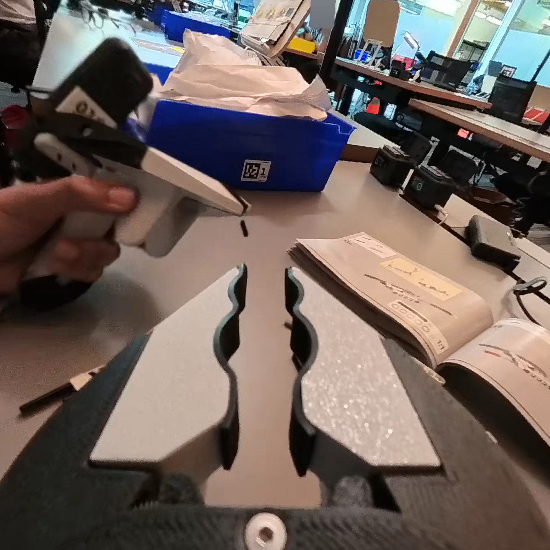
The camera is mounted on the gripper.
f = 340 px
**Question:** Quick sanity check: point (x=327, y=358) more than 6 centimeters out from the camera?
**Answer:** yes

